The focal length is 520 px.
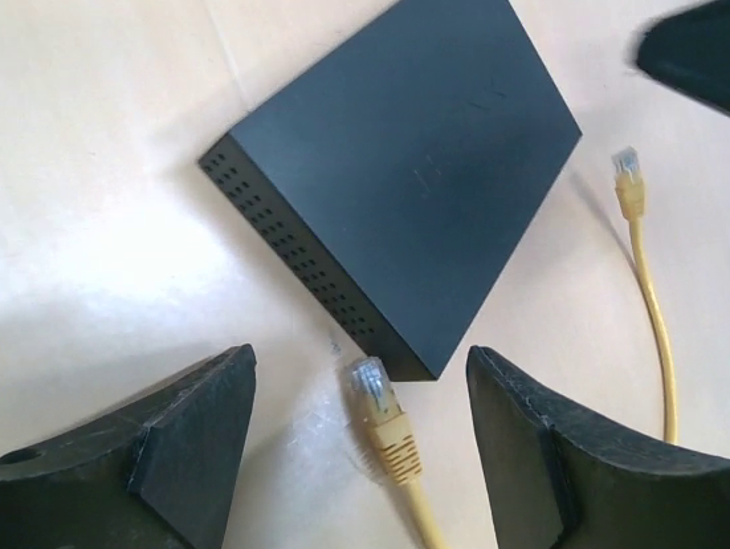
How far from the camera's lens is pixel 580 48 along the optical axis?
0.316m

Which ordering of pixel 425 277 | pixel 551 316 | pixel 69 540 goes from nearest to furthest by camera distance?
pixel 69 540 → pixel 425 277 → pixel 551 316

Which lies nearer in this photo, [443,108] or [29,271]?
[29,271]

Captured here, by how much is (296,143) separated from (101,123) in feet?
0.172

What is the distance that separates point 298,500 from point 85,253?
0.094 metres

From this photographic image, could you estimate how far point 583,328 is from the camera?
269mm

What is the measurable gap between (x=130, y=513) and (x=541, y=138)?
0.212 meters

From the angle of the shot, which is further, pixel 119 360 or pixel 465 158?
pixel 465 158

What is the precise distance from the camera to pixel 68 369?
12.9 centimetres

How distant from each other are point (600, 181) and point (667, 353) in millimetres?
116

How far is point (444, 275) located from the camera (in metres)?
0.179

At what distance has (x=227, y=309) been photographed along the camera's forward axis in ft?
0.511

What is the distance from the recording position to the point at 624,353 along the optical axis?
0.290 m

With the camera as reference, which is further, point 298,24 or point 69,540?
point 298,24

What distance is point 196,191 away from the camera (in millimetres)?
157

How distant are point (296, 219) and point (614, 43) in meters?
0.303

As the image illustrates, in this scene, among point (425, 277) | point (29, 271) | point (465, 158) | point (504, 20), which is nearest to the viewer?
point (29, 271)

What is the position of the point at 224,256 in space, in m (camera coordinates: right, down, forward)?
(-0.042, -0.005, 0.158)

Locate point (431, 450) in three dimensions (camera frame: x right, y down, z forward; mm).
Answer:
(25, 67, 193)

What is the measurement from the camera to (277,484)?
155mm

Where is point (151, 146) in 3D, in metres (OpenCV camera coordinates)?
(-0.061, -0.036, 0.151)

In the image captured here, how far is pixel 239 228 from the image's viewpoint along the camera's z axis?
0.534ft

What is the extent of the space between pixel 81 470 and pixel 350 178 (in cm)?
11.5
